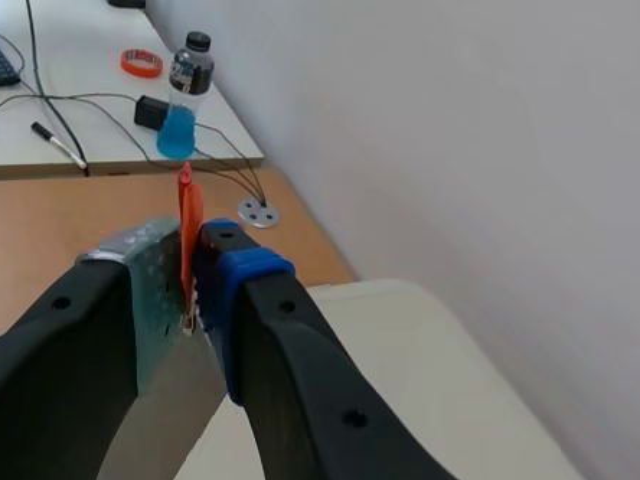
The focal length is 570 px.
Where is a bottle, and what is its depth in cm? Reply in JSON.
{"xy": [190, 68], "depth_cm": 90.2}
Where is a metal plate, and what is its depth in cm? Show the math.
Location: (261, 216)
Edge pixels: (240, 207), (276, 220)
Span in pixels = √((276 − 240)² + (220 − 207)²) = 38 px
True span ≈ 6.7 cm
Depth = focal length × true span / span in pixels = 570 × 6.7 / 38 = 100.5 cm
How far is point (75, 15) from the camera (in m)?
1.34
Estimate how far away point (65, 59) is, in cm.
116.8
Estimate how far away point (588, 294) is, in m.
0.58
